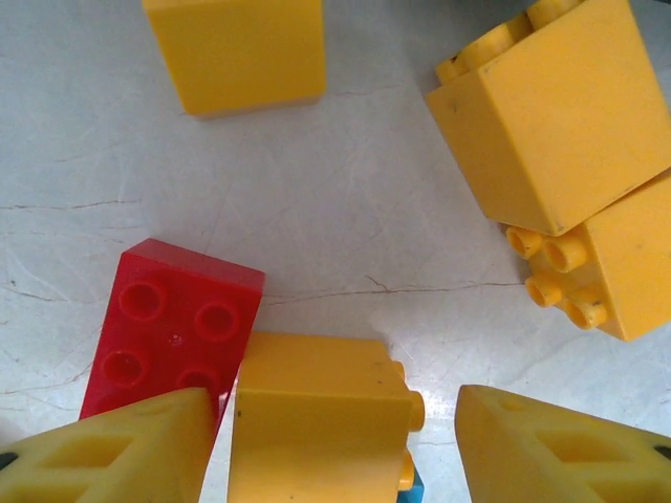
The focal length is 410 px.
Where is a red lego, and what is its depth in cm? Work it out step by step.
Pixel: (182, 308)
Edge pixels: (102, 325), (240, 361)
Apparent size = √((240 - 102)² + (361 - 325)²) = 143 px
True size ≈ 3.1 cm
Distance = focal length × true size / apparent size = 410 × 3.1 / 143 = 8.9 cm
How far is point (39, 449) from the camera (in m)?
0.06
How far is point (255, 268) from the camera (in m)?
0.11
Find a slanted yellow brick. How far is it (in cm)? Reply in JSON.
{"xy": [604, 271], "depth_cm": 8.8}
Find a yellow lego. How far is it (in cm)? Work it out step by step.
Pixel: (548, 109)
Edge pixels: (511, 21), (606, 205)
Apparent size = √((606 - 511)² + (205 - 21)²) = 207 px
True size ≈ 4.2 cm
Distance = focal length × true size / apparent size = 410 × 4.2 / 207 = 8.3 cm
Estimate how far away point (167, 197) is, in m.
0.10
